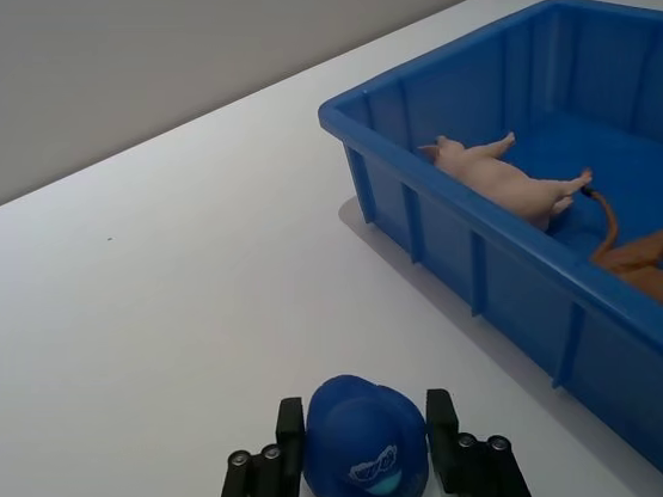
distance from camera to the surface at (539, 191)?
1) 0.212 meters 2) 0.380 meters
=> 1
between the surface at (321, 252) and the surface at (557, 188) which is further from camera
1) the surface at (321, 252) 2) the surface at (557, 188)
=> 1
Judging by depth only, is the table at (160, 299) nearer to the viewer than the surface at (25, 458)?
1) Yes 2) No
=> 2
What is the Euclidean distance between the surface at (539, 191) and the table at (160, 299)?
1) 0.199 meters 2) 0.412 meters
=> 1
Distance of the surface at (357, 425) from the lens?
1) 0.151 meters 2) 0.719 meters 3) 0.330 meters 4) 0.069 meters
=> 1
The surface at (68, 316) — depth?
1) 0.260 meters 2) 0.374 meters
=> 1
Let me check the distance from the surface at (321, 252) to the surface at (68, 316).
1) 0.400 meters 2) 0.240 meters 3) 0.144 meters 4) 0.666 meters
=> 3
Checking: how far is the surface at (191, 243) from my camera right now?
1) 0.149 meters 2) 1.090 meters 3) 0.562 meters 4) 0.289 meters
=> 4
